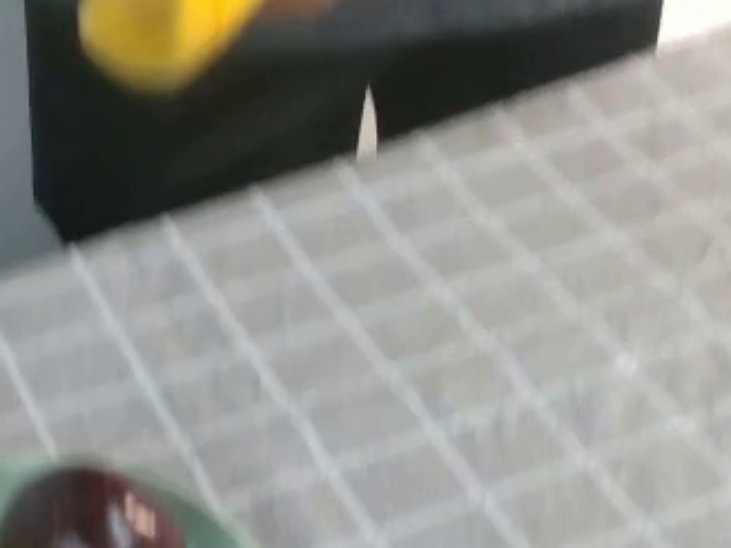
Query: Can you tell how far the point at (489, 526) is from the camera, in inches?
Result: 19.5 in
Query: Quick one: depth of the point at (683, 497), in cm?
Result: 52.4 cm
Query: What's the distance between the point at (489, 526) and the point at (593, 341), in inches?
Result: 5.0 in
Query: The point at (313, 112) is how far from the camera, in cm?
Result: 74.8 cm
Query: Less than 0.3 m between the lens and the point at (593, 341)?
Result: no
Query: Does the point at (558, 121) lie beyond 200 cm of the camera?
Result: no
